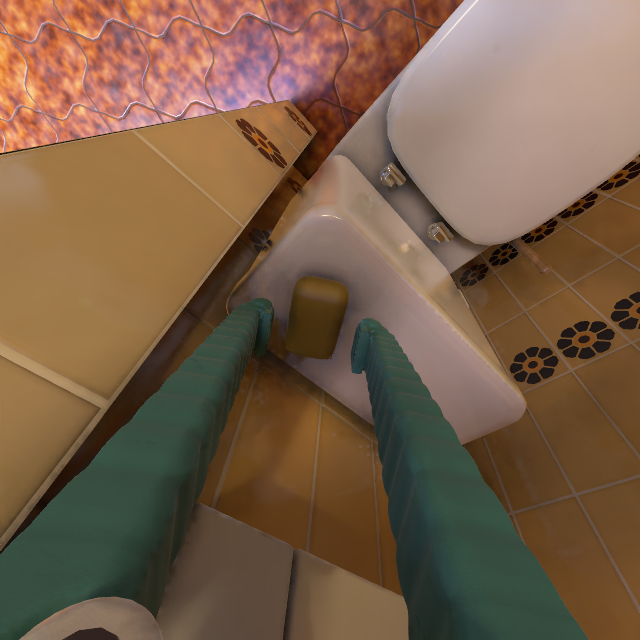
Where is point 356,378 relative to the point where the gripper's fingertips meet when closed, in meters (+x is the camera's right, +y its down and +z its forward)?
(0.051, 0.057, 0.089)

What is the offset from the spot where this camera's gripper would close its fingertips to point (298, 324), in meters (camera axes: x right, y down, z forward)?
(-0.014, -0.009, 0.009)

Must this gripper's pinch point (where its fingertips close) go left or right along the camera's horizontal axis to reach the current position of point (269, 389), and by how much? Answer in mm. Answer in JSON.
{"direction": "left", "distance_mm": 50}

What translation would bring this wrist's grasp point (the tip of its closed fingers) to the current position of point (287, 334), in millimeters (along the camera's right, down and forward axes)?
(-26, 1, 25)

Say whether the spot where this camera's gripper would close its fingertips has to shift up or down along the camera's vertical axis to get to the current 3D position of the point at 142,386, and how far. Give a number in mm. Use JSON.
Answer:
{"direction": "down", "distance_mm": 41}

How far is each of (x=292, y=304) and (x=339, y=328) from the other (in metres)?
0.052

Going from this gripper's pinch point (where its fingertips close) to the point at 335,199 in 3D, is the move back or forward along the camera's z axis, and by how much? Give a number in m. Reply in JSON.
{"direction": "forward", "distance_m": 0.031}

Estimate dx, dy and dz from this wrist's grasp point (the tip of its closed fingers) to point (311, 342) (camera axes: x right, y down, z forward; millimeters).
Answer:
(-2, 9, 20)

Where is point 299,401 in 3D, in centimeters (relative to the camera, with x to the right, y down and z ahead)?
(-2.5, 9.8, 39.1)

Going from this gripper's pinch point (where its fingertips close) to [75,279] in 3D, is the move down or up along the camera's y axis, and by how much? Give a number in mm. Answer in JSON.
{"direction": "up", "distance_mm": 32}

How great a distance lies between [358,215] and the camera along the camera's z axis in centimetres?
34.5

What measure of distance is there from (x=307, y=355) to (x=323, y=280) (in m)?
0.082

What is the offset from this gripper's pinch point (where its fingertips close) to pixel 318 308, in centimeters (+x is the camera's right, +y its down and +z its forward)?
(0.5, -2.4, -0.4)

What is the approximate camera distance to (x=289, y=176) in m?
0.902

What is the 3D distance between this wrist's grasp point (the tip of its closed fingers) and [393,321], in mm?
92

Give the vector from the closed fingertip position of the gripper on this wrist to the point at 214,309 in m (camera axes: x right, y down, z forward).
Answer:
(-0.116, -0.026, 0.076)

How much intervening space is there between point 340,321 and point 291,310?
0.048m

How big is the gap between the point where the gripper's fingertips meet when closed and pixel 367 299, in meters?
0.069

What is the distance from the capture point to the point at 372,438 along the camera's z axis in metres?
0.459

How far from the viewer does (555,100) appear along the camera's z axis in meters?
0.490
